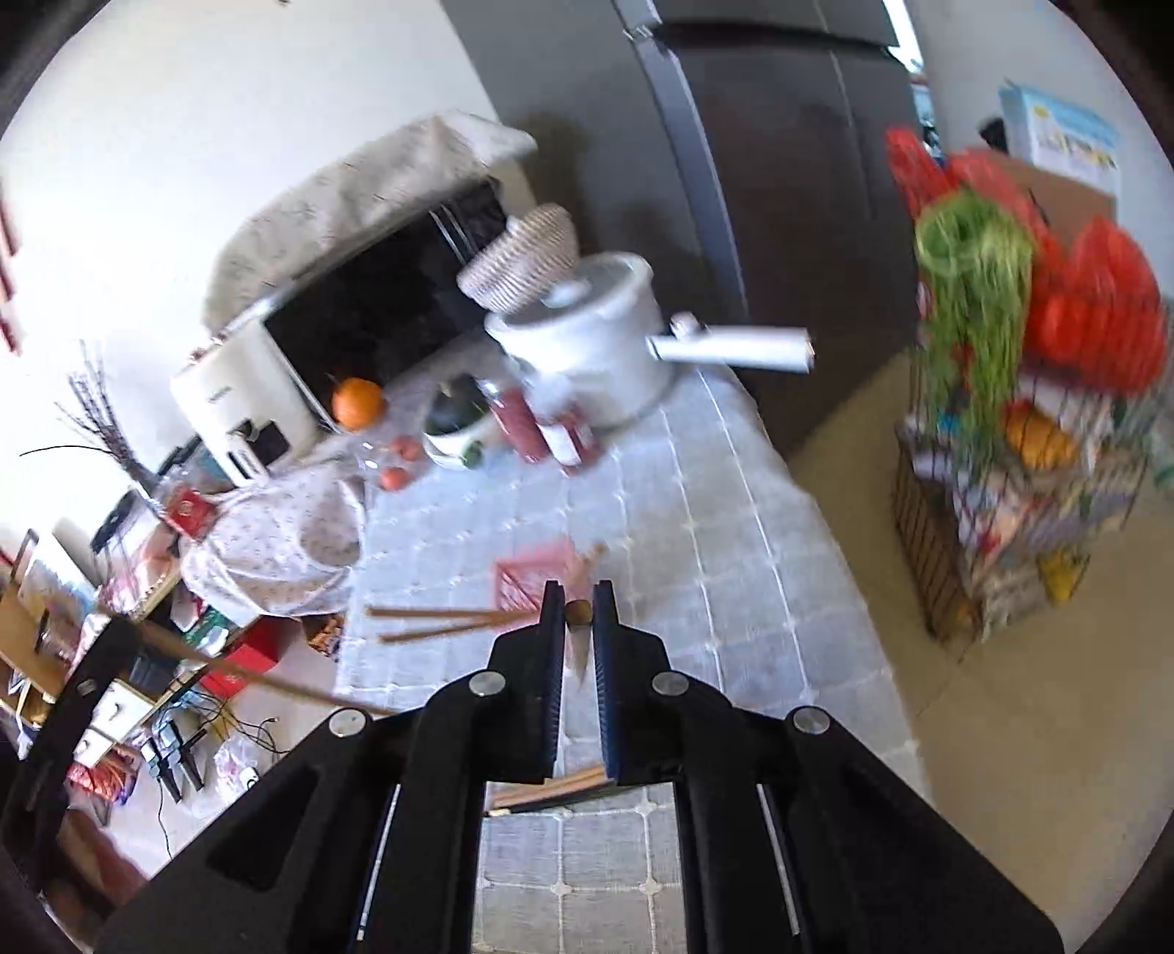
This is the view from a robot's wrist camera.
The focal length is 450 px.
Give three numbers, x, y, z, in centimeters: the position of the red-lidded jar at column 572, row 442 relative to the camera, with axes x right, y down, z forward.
(-0.7, -5.4, 56.0)
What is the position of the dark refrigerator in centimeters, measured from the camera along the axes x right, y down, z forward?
(16.6, -45.1, 44.1)
